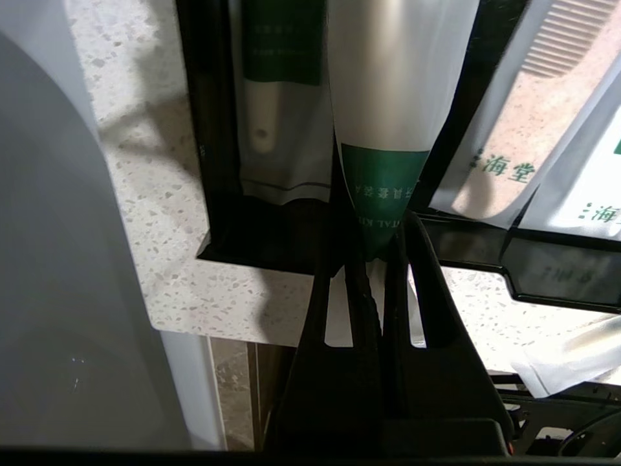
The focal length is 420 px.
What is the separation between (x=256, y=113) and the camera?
0.162m

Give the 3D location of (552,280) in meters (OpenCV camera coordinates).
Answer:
(0.101, 0.020, 0.169)

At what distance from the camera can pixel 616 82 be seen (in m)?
0.138

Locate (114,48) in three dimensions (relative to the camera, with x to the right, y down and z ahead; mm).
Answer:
(-77, -72, 171)

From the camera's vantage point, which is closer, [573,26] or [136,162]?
[573,26]

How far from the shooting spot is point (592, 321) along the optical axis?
8.76 inches

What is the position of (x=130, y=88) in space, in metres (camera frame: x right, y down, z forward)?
(-0.074, -0.060, 0.180)

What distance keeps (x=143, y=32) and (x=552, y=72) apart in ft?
0.494

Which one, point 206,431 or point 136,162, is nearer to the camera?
point 136,162

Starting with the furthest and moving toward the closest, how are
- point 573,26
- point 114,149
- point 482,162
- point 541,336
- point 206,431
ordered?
point 206,431, point 541,336, point 114,149, point 482,162, point 573,26

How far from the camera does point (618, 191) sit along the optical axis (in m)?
0.163

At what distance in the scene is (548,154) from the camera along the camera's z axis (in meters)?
0.160

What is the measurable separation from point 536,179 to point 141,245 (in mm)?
197

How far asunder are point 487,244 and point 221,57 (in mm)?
133

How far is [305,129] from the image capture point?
0.546ft

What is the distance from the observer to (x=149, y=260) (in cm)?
24.0

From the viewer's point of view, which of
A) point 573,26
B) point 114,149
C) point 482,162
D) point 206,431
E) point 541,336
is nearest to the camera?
point 573,26

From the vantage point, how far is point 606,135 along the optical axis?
15.0 cm

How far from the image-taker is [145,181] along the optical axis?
207 millimetres

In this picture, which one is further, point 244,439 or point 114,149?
point 244,439

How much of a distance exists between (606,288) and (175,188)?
19.7 centimetres

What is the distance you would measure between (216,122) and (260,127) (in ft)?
0.060

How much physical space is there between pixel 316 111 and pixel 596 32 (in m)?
0.096
